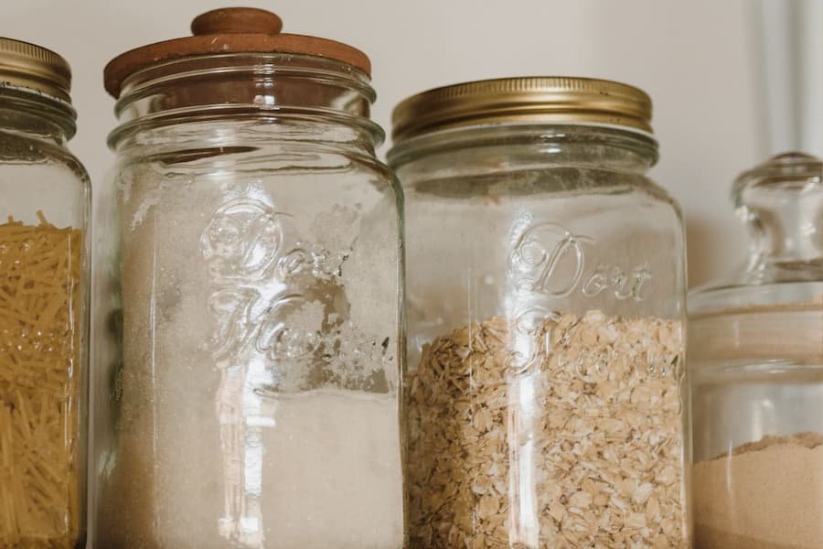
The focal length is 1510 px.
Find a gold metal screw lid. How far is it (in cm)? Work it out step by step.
Position in the image: (523, 105)
Edge pixels: (391, 114), (649, 100)
Span in the image = sqrt((649 - 391)**2 + (114 - 100)**2) = 258 px
Physical span ~ 11.0 cm
Depth = focal length * physical span / span in the image = 1510 * 11.0 / 258 = 64.4 cm
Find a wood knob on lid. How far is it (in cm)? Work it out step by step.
Position in the image: (237, 22)
Edge pixels: (191, 23), (282, 21)
Span in the image = sqrt((282 - 191)**2 + (23 - 21)**2) = 91 px
Physical span ~ 3.5 cm
Depth = focal length * physical span / span in the image = 1510 * 3.5 / 91 = 58.1 cm
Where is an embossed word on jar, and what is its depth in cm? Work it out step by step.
Position in the image: (567, 266)
Edge pixels: (512, 252), (644, 286)
Span in the image = sqrt((644 - 512)**2 + (286 - 252)**2) = 136 px
Physical span ~ 5.7 cm
Depth = focal length * physical span / span in the image = 1510 * 5.7 / 136 = 63.3 cm
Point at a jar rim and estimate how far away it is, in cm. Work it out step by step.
Position in the image: (516, 126)
Edge pixels: (393, 145), (651, 134)
Span in the image = sqrt((651 - 393)**2 + (145 - 134)**2) = 258 px
Physical span ~ 11.3 cm
Depth = focal length * physical span / span in the image = 1510 * 11.3 / 258 = 66.1 cm
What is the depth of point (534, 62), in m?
0.79
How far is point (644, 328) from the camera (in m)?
0.64
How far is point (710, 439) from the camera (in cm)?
70.7
